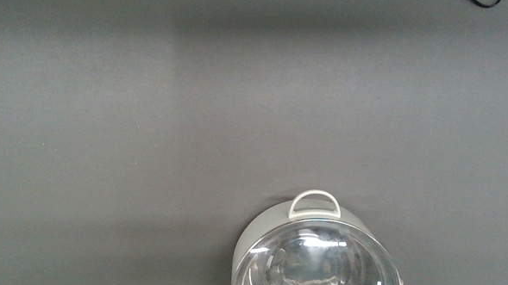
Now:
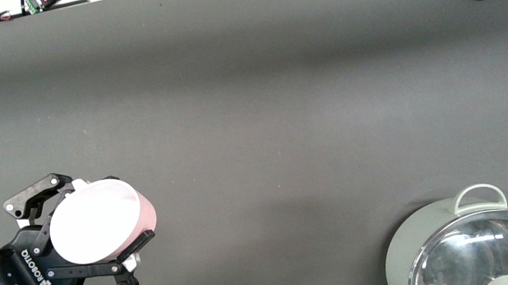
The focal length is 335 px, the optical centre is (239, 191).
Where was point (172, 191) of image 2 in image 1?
[18, 153]
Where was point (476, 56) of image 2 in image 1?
[353, 52]
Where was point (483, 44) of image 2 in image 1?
[362, 40]
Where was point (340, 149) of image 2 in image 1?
[203, 131]
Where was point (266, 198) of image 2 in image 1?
[121, 174]
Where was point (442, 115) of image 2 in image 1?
[311, 110]
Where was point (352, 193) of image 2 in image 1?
[211, 180]
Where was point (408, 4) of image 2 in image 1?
out of view
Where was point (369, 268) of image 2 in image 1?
[221, 259]
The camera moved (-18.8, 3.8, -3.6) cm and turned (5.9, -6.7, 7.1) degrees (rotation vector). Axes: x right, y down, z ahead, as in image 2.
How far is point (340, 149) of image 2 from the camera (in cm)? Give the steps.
In image 1: (203, 131)
Lens distortion: small
Without the rotation = (203, 131) rotated by (-5.9, 6.7, -7.1) degrees = (238, 169)
Shift in x = 238 - 340 = -102 px
Pixels from centre = 238 - 239 = -1 px
Depth = (focal length · move right - pixels from centre · move ahead) / shift = (335 · (-18.8) - (-1) · (-3.6)) / (-102) = (-6298 - 3.6) / (-102) = -6301.6 / (-102) = 61.8 cm
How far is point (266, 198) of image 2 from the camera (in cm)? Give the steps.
In image 1: (121, 174)
Lens distortion: small
Without the rotation = (121, 174) rotated by (-5.9, 6.7, -7.1) degrees = (164, 220)
Shift in x = 164 - 266 = -102 px
Pixels from centre = 164 - 239 = -75 px
Depth = (focal length · move right - pixels from centre · move ahead) / shift = (335 · (-18.8) - (-75) · (-3.6)) / (-102) = (-6298 - 270) / (-102) = -6568 / (-102) = 64.4 cm
